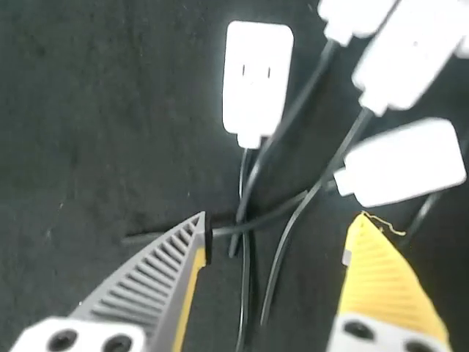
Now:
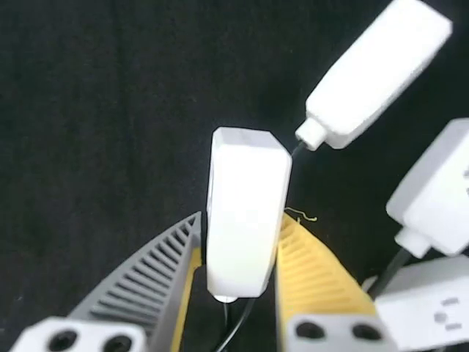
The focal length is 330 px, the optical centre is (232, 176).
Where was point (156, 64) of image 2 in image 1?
out of view
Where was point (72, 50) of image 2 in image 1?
out of view
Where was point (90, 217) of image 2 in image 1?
[104, 127]
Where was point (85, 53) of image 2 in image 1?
out of view
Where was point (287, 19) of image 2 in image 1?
out of view
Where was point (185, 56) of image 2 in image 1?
out of view
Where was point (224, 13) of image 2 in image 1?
out of view
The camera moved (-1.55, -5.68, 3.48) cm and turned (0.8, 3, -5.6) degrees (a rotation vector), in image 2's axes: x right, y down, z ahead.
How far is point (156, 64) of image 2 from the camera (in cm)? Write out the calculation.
Same point in image 1: out of view, so can't triangulate
Depth ~ 15.7 cm
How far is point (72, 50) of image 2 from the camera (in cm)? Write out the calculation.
Same point in image 1: out of view, so can't triangulate
Depth ~ 15.8 cm
